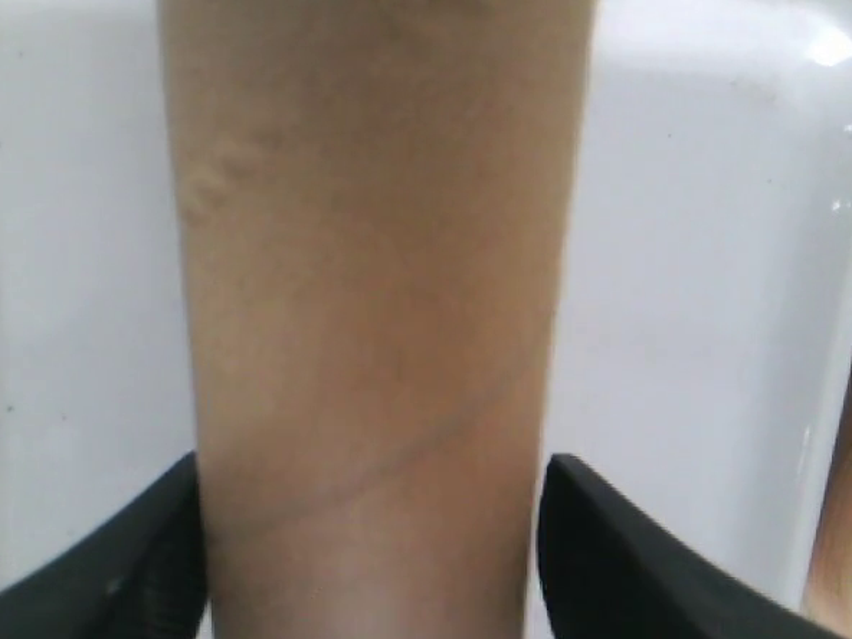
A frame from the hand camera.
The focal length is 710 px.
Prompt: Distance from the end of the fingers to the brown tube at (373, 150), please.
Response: About 65 millimetres from the brown tube at (373, 150).

